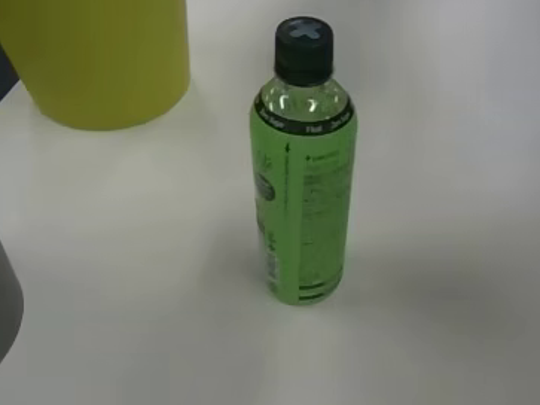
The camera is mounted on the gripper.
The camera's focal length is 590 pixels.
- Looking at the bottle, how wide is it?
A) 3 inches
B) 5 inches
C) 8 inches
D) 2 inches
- D) 2 inches
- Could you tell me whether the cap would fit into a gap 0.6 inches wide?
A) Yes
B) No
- B) No
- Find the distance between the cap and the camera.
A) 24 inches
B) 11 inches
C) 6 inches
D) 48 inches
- B) 11 inches
